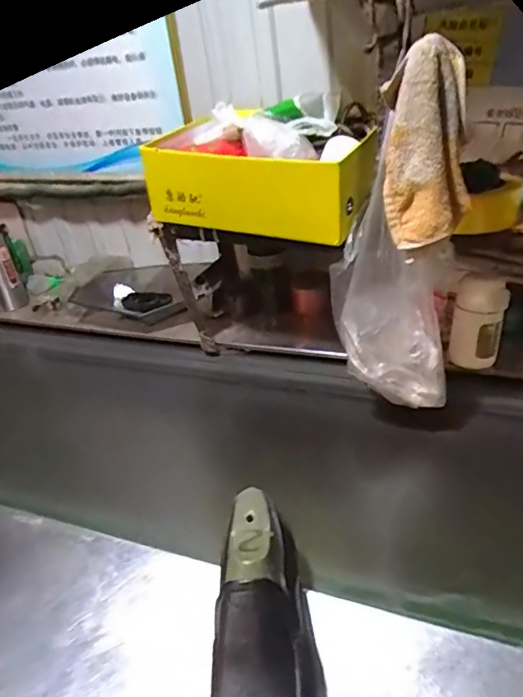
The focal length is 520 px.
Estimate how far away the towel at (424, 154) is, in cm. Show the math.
Opposite edges: (424, 36), (428, 245)
Physical size ≈ 24.5 cm
Apparent size = √((428 - 424)² + (245 - 36)²) = 209 px
Distance = focal length × physical size / apparent size = 520 × 24.5 / 209 = 61.0 cm
